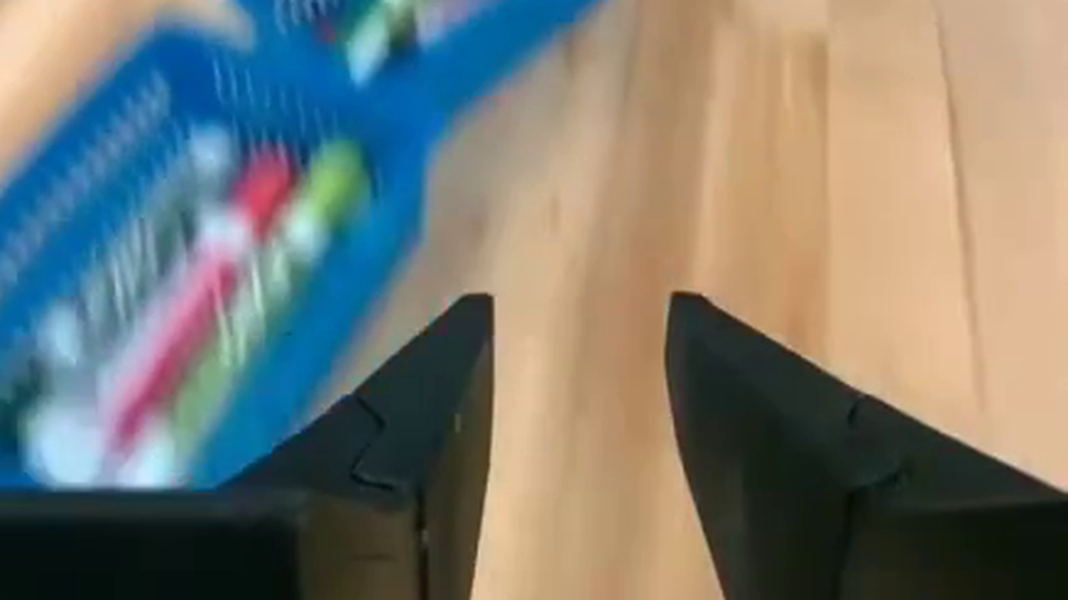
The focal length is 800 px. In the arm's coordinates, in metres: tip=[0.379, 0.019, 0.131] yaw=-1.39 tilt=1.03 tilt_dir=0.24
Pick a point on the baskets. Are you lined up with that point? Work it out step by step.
Baskets: at (143, 312)
Where the gripper would land if lowered straight down: (609, 579)
Error right in the image: about -0.141 m
Error up in the image: about 0.076 m
Image right, in the arm's axes = (cos(yaw), sin(yaw)) = (cos(-1.39), sin(-1.39)) = (0.180, -0.984)
Image up, in the arm's axes = (-sin(yaw), cos(yaw)) = (0.984, 0.180)
Move = error right * image right + error up * image up = -0.141 * (0.180, -0.984) + 0.076 * (0.984, 0.180) = (0.049, 0.152) m
Target = tip + move = (0.379, 0.019) + (0.049, 0.152) = (0.428, 0.171) m
Distance to move = sqrt(0.049^2 + 0.152^2) = 0.160 m
Lined up (within 0.02 m)? 0.160 >= 0.02, so no
